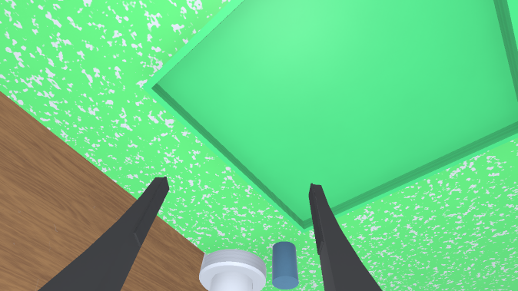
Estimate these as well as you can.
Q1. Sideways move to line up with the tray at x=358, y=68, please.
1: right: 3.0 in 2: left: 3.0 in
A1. 1

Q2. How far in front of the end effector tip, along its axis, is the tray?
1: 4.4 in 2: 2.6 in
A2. 1

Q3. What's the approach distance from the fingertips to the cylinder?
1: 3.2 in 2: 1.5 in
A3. 1

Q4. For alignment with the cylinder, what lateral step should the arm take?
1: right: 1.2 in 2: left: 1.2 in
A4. 1

